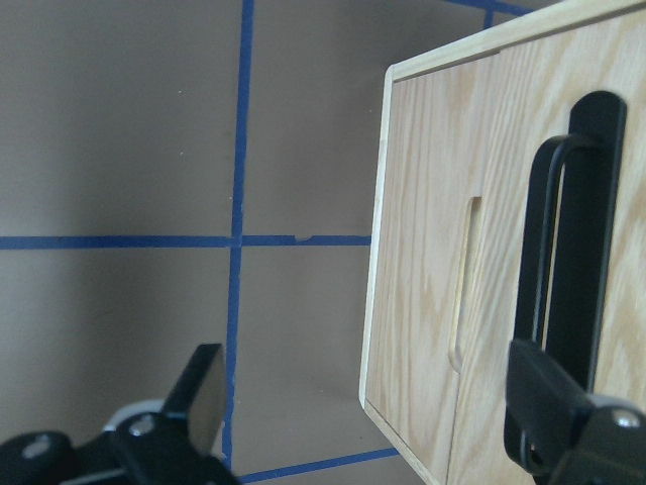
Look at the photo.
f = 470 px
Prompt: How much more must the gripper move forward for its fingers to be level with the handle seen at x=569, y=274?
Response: 0.077 meters.

